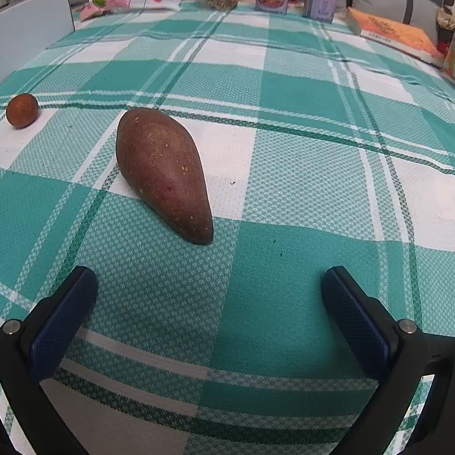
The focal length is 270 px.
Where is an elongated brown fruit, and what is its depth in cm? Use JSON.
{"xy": [157, 154], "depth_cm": 11.6}
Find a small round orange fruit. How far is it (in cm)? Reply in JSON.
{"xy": [23, 109], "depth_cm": 17.5}
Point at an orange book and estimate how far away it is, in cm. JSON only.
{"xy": [409, 39], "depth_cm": 35.4}
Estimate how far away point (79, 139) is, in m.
0.171
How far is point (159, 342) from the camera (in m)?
0.092
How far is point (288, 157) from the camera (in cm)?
15.7
